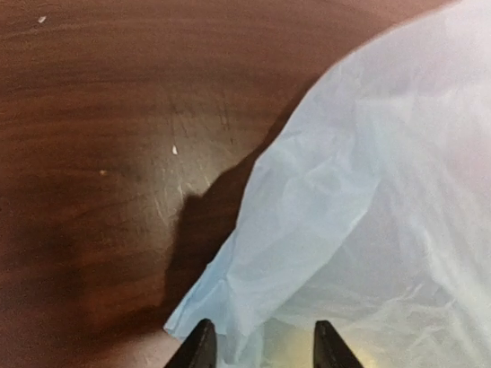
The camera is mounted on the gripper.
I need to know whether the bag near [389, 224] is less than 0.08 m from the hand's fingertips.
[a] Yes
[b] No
[b]
